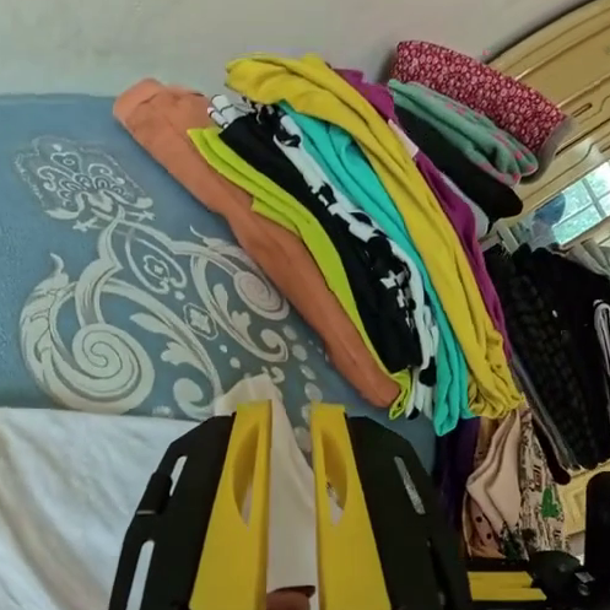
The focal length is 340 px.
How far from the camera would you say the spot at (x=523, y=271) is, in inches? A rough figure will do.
It's roughly 27 inches from the lens.
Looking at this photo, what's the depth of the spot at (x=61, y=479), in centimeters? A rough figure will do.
The spot at (x=61, y=479) sits about 14 centimeters away.
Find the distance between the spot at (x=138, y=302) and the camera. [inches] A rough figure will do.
Estimated at 10 inches.
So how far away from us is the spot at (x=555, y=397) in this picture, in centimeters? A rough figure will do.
Its depth is about 61 centimeters.
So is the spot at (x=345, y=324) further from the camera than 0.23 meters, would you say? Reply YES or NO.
YES
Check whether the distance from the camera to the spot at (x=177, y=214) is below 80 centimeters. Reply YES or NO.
YES
